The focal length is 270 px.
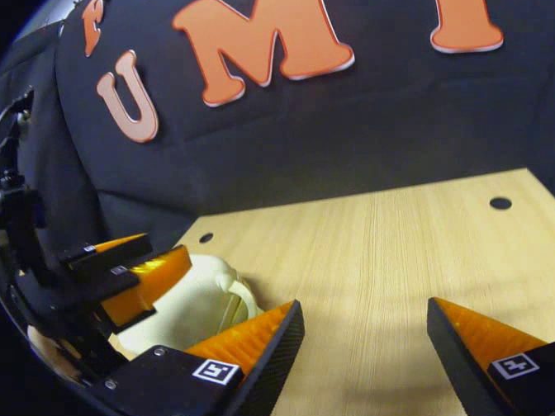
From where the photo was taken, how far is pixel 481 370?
0.060 metres

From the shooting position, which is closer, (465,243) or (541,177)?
(465,243)

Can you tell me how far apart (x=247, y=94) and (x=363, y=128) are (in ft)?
0.923

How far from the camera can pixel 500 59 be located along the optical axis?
1.039 feet

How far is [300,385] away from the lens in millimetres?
338

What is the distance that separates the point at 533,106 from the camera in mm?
350

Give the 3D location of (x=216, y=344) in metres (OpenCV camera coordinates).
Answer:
(-0.034, 0.073, 0.112)

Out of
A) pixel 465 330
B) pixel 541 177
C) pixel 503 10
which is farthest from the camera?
pixel 541 177

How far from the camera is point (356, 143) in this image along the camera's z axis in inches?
22.91

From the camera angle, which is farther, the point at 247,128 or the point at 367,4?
the point at 247,128

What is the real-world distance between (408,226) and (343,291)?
0.221 m

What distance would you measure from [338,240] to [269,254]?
0.579 ft

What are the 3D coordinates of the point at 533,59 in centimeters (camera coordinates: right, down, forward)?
(50.6, -36.4, 27.6)

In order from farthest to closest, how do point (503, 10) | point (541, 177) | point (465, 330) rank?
point (541, 177), point (503, 10), point (465, 330)

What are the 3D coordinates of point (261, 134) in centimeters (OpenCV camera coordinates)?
(-4.6, -19.8, 63.3)

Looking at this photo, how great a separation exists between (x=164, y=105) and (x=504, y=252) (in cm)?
87.6

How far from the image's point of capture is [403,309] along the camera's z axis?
0.379m

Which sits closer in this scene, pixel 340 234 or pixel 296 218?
pixel 340 234

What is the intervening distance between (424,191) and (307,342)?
0.497 m

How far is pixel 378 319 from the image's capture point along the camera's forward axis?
0.388 meters

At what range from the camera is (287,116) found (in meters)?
0.576

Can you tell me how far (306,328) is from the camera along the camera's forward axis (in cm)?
43.3

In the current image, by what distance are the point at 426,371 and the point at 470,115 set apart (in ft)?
1.897
